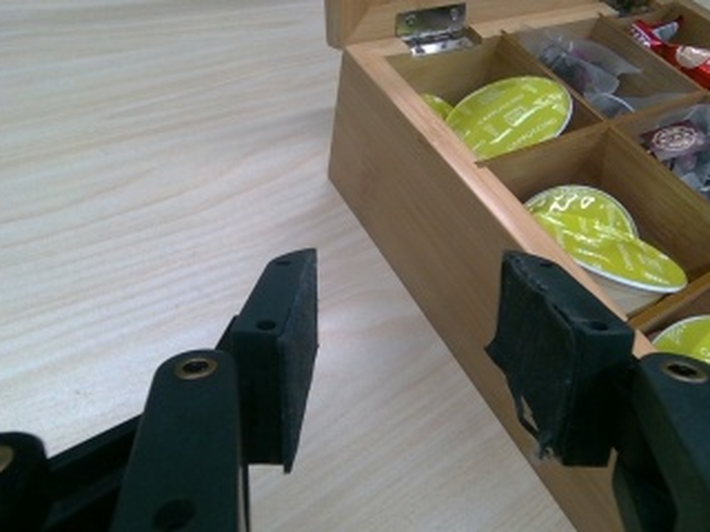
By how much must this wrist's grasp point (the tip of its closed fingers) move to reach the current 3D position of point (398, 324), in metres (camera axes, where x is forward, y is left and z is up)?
(0.095, -0.006, -0.018)

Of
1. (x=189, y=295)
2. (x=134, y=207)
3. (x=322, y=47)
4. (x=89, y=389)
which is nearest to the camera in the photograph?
(x=89, y=389)

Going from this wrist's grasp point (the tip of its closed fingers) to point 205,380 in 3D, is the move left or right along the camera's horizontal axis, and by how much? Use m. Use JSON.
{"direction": "left", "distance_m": 0.034}

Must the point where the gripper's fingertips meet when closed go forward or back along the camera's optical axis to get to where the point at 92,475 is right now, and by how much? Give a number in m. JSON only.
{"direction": "back", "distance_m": 0.049}

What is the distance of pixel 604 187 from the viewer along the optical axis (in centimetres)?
19.9

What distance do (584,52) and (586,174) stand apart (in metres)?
0.081

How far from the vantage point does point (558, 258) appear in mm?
142

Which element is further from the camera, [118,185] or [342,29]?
[118,185]

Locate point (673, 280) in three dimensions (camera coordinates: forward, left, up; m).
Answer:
(0.148, -0.100, -0.005)

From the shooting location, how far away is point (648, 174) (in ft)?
0.593

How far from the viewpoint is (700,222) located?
0.169 metres

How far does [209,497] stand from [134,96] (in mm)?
278

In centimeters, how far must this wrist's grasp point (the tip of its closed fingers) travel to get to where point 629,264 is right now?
8.3

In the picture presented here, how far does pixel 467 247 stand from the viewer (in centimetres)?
16.9

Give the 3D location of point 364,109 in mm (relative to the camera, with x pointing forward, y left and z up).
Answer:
(201, -4, 65)

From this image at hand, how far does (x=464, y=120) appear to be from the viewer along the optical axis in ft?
0.680

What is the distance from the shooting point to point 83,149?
0.246m

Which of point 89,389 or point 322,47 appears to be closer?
point 89,389

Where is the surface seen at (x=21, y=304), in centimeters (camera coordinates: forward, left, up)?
(19.3, 13.2, -1.5)

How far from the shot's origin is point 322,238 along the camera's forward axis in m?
0.232

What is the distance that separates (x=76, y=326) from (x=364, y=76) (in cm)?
15.0

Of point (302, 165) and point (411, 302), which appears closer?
point (411, 302)

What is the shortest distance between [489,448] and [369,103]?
5.66 inches

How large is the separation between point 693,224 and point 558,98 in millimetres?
70

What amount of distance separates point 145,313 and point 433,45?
0.167 m

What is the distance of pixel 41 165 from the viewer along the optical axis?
0.237 m

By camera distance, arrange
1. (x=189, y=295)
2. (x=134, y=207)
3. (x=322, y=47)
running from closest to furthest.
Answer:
(x=189, y=295) < (x=134, y=207) < (x=322, y=47)
